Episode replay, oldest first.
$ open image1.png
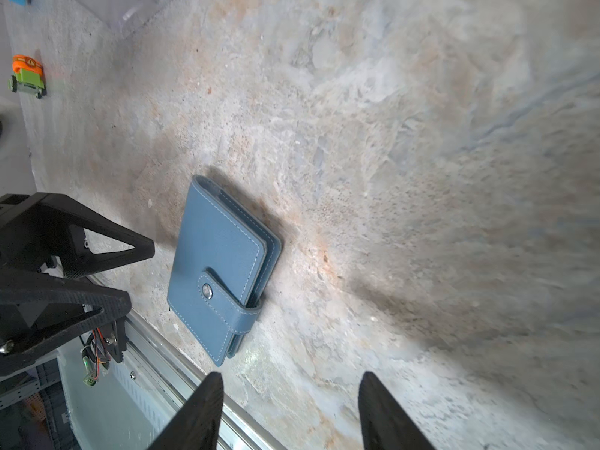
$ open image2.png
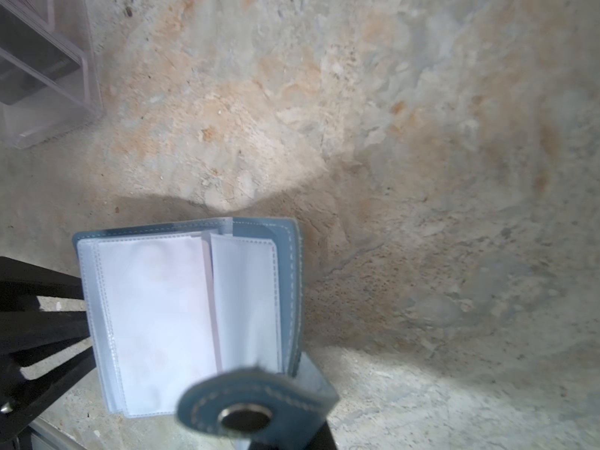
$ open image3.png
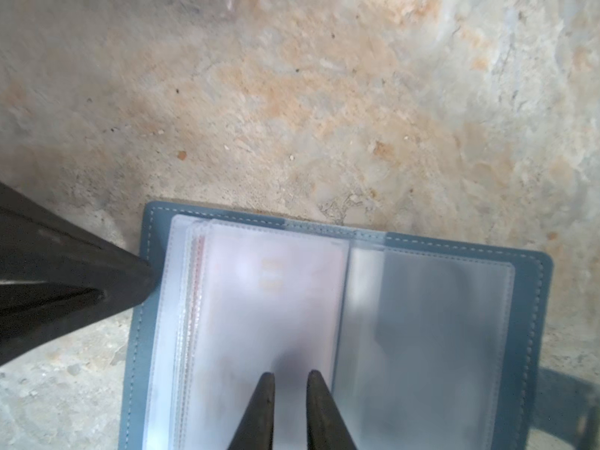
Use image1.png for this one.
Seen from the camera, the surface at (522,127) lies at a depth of 88 millimeters.
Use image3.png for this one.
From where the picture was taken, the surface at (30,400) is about 95 millimeters away.
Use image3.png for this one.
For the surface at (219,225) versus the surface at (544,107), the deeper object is the surface at (544,107).
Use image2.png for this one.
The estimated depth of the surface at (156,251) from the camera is 121 millimeters.
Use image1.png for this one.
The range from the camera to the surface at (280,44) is 129 millimeters.
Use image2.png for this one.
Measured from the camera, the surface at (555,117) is 92 millimeters away.
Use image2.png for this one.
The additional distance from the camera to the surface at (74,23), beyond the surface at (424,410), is 40 millimeters.
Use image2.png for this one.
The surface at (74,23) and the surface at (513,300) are 265 millimeters apart.
